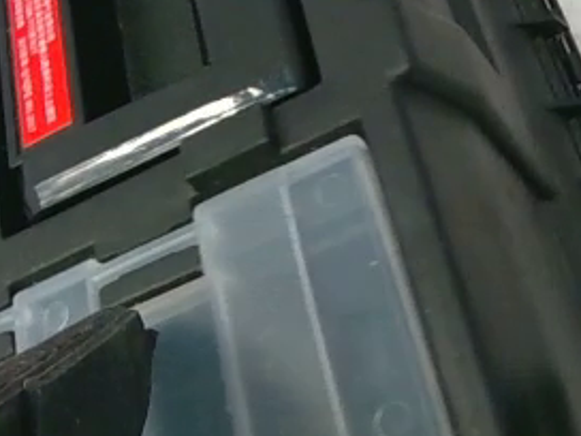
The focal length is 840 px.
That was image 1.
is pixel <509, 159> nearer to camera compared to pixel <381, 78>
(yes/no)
No
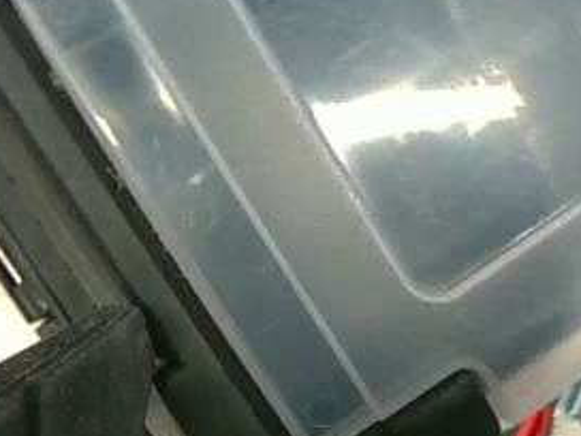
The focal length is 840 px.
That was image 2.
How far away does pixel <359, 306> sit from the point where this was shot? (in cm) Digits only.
16
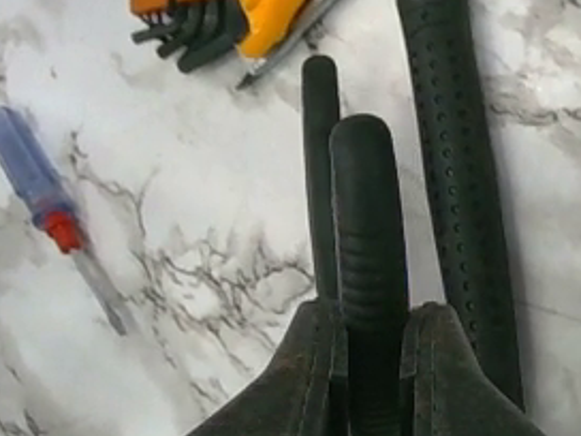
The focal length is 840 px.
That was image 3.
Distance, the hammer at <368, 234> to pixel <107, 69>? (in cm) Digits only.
25
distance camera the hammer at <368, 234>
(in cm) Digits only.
13
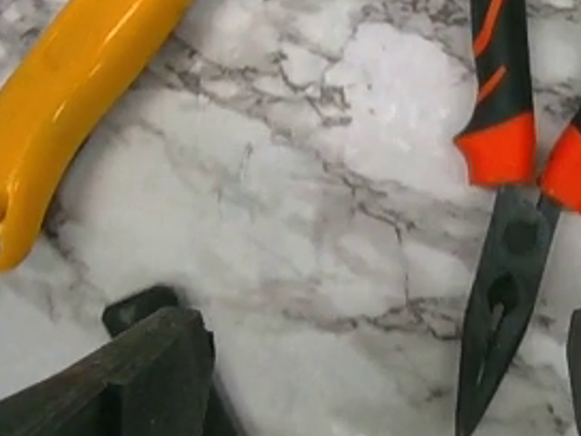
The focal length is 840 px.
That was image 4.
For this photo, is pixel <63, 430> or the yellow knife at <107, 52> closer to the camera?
pixel <63, 430>
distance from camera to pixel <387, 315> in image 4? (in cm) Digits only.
23
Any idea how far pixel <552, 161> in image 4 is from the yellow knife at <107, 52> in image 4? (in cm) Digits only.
12
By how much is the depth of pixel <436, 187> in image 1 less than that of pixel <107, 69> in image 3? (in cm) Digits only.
21
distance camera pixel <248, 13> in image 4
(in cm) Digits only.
24
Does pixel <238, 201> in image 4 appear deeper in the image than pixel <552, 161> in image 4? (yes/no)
Yes
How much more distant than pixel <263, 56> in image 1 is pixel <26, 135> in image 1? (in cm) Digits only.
3
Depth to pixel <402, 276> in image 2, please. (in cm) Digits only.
16
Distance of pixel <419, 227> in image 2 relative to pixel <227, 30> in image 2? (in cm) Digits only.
5
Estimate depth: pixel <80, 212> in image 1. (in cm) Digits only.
18
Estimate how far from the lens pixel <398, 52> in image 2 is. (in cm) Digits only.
16
